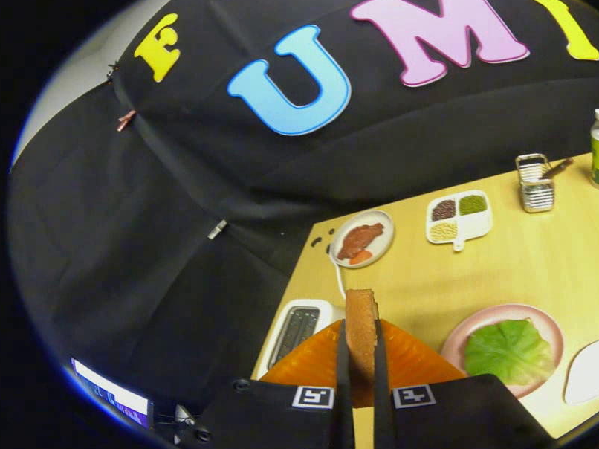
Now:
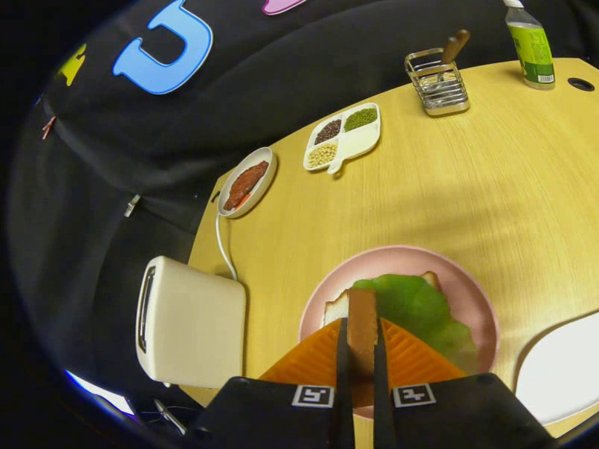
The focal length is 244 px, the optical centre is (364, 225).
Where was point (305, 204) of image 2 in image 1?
[430, 269]
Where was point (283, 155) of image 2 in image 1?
[398, 221]
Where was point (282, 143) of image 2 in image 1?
[393, 208]
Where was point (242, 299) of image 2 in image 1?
hidden
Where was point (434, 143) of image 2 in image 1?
[529, 235]
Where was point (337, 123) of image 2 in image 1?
[450, 204]
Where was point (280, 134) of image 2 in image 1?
[387, 198]
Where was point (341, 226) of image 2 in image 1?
[464, 290]
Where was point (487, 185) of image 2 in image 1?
[561, 270]
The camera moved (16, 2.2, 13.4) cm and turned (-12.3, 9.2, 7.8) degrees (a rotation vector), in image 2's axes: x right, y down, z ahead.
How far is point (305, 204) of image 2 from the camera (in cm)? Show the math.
In image 1: (430, 269)
Lens distortion: too large to triangulate
Depth ~ 39.1 cm
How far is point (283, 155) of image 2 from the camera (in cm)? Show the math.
In image 1: (398, 221)
Lens distortion: too large to triangulate
Depth ~ 52.2 cm
